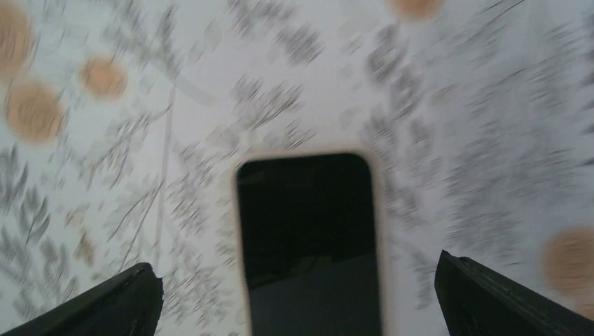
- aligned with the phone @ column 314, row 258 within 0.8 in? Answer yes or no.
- No
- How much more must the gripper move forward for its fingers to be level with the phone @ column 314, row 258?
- About 5.5 cm.
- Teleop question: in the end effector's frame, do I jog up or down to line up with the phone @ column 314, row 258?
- Down.
